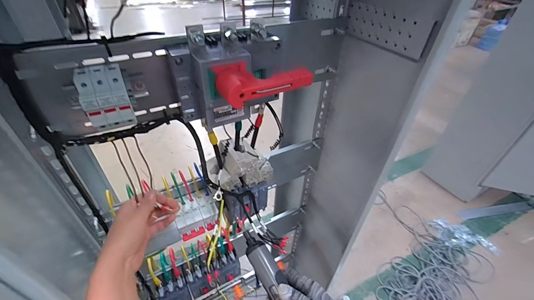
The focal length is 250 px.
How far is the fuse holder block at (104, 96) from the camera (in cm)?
34.9
